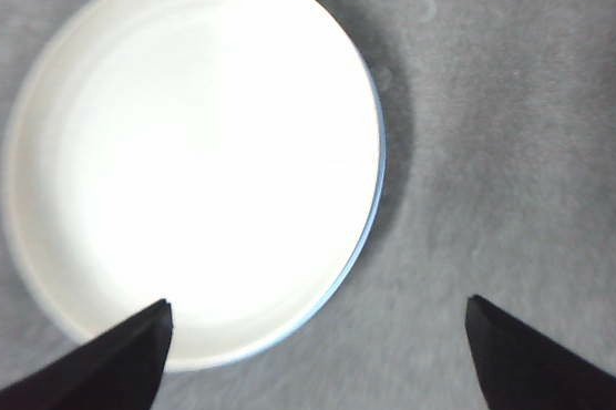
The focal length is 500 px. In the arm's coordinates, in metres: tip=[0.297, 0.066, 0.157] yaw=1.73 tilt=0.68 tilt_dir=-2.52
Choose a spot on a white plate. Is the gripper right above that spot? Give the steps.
White plate: at (194, 156)
Spot straight below the gripper: (409, 311)
Offset right in the picture ~ -0.115 m
Offset up in the picture ~ 0.083 m
Picture right, in the arm's axes = (cos(yaw), sin(yaw)) = (cos(1.73), sin(1.73)) = (-0.159, 0.987)
Picture up, in the arm's axes = (-sin(yaw), cos(yaw)) = (-0.987, -0.159)
Move = offset right * picture right + offset up * picture up = -0.115 * (-0.159, 0.987) + 0.083 * (-0.987, -0.159) = (-0.064, -0.127) m
Target = tip + move = (0.297, 0.066) + (-0.064, -0.127) = (0.233, -0.061) m
Distance to move = sqrt((-0.064)**2 + (-0.127)**2) = 0.142 m
Lined up (within 0.02 m)? 0.142 >= 0.02, so no
